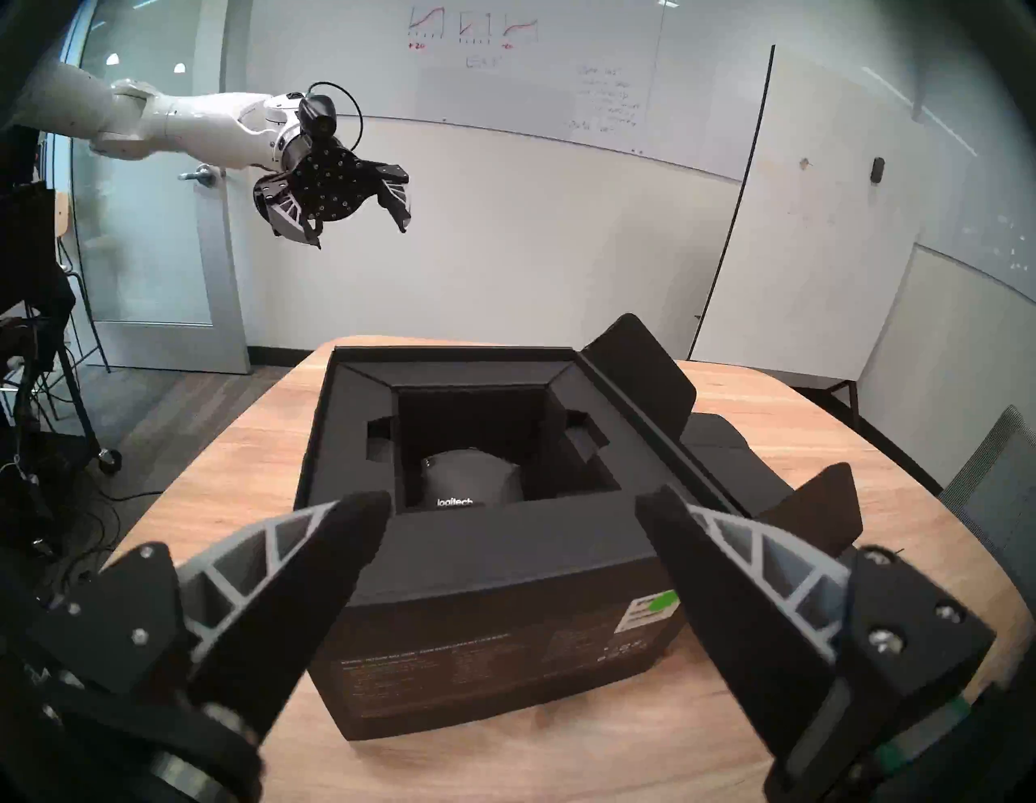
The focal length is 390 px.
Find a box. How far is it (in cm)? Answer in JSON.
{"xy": [483, 612], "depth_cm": 15.2}
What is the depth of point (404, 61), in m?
1.435
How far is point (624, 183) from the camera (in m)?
1.761
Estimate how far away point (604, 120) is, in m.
1.618
